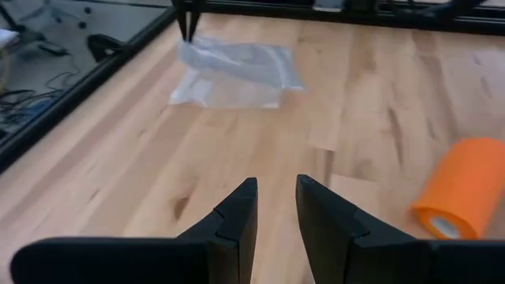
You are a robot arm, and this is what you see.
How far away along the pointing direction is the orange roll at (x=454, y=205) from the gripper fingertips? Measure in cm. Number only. 8
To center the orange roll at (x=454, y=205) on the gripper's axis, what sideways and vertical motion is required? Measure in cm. right by 15, down by 6
